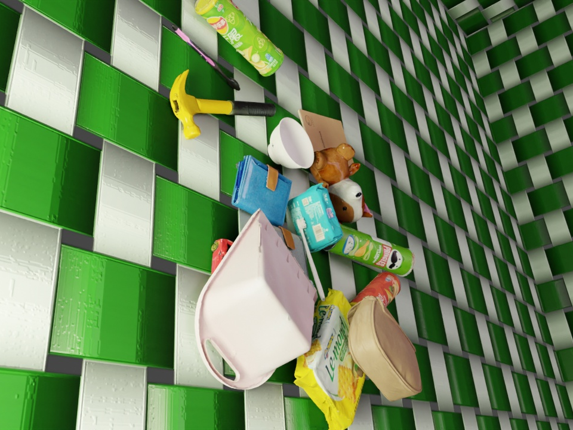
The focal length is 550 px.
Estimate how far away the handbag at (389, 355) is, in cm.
106.6
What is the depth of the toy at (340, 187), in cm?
129.0
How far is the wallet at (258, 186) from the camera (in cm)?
108.0
